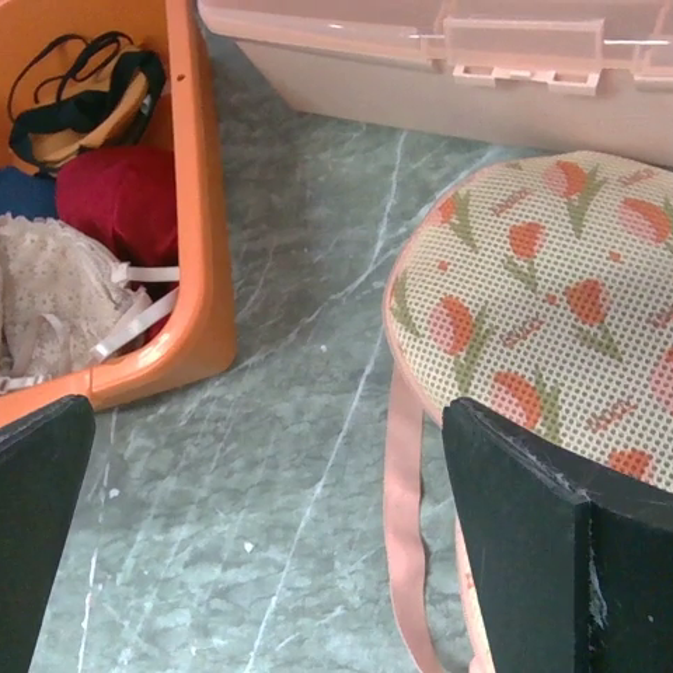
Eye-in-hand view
To make the centring error on the blue garment near (4, 189) worse, should the camera be rotated right or left?
Right

Would the laundry bag near (582, 307) be on the right or left hand side of a person looking over the camera's shoulder?
Right

